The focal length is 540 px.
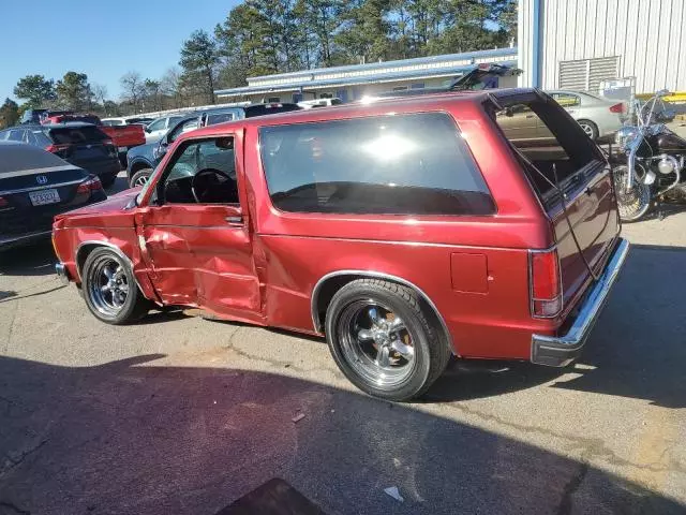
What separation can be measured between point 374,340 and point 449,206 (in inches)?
40.1

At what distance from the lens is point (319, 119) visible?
338cm

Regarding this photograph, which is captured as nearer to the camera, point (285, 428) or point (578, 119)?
point (285, 428)

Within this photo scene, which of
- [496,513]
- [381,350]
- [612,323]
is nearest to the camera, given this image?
[496,513]

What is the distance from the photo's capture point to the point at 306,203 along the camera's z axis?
343 cm

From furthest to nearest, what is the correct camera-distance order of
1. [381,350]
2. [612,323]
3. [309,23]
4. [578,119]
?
[309,23]
[578,119]
[612,323]
[381,350]

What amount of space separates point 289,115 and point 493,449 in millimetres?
2393

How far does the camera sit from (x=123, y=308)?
4867 mm

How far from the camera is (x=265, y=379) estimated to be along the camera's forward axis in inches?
149

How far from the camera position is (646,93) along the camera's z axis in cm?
1761

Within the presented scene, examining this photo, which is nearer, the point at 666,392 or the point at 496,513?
the point at 496,513

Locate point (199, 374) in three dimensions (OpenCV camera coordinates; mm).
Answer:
(-1048, 860, 3938)

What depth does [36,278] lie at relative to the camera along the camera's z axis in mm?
6727

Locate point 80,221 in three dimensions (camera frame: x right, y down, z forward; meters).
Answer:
(-2.36, -0.32, 4.84)

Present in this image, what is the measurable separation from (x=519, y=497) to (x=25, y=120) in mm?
35471

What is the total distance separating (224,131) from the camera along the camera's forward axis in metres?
3.81

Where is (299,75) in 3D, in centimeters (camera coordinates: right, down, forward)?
(-322, -1348, 3991)

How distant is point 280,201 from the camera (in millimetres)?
3518

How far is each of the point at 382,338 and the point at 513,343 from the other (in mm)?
837

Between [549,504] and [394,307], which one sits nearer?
[549,504]

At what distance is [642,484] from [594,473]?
205mm

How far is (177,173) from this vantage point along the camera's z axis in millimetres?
4418

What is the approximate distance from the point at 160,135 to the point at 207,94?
6214 centimetres
